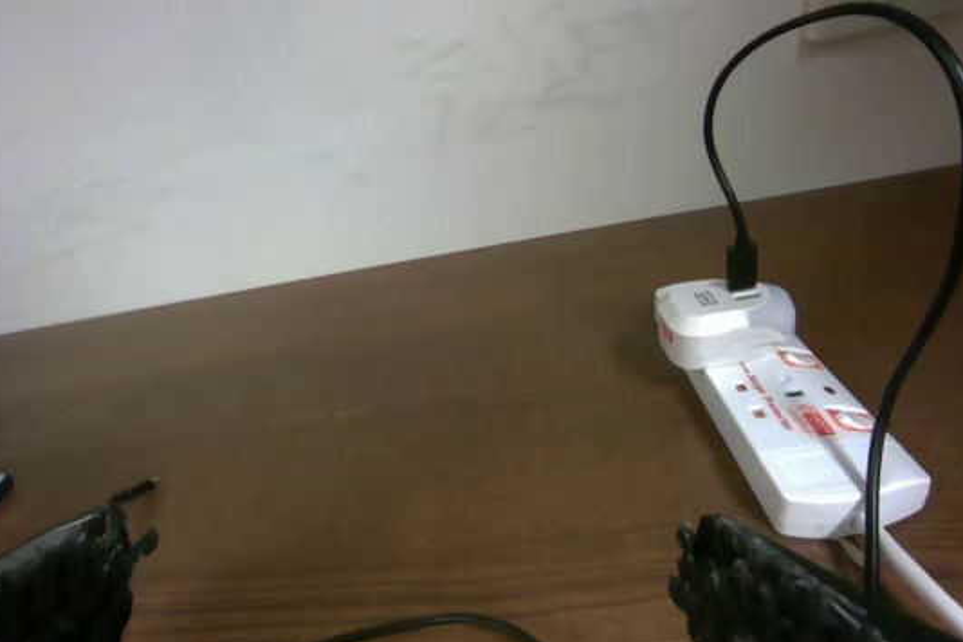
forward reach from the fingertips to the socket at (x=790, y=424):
17.4 centimeters
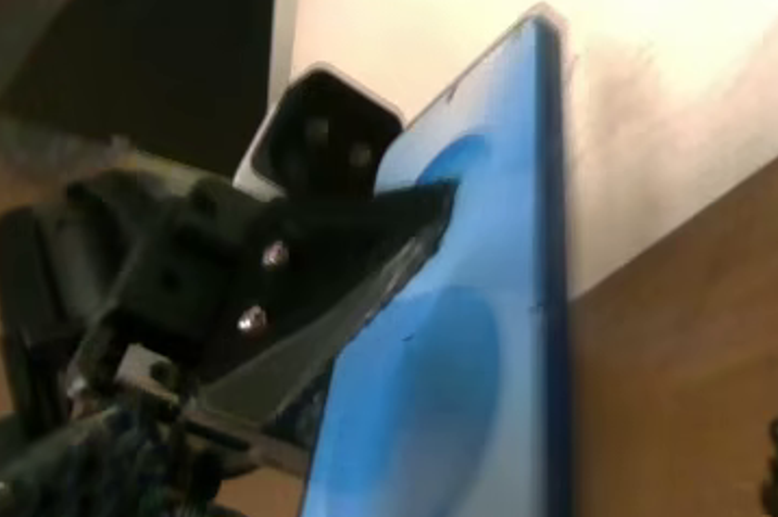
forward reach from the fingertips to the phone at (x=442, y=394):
3.0 centimeters
